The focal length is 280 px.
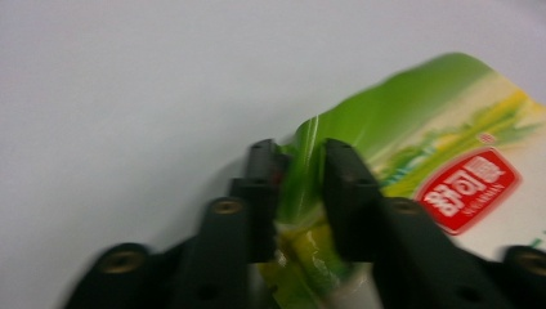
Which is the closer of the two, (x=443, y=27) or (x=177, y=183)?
(x=177, y=183)

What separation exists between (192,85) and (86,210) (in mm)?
69

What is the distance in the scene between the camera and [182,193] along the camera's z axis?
10.8 cm

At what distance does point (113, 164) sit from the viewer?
0.367ft

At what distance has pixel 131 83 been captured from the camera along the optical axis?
13.2cm

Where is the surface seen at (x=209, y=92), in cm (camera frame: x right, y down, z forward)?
(-3.0, -3.0, 13.3)

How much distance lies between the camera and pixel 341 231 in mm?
76

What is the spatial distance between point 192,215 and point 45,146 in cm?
6.9

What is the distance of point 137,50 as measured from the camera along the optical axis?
0.142m

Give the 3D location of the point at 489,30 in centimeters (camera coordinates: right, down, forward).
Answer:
(13.4, -7.7, 17.2)

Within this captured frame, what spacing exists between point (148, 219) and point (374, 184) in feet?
0.261

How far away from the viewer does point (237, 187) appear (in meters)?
0.078

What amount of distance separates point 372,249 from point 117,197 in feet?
0.301

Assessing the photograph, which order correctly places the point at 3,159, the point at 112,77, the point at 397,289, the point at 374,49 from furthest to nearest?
the point at 374,49, the point at 112,77, the point at 3,159, the point at 397,289

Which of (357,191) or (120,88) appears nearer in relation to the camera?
(357,191)

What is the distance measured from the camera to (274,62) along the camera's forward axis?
145 mm

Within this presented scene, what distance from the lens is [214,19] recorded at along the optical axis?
0.518 ft

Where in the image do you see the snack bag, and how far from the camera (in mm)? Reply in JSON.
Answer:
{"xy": [412, 168], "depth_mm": 82}
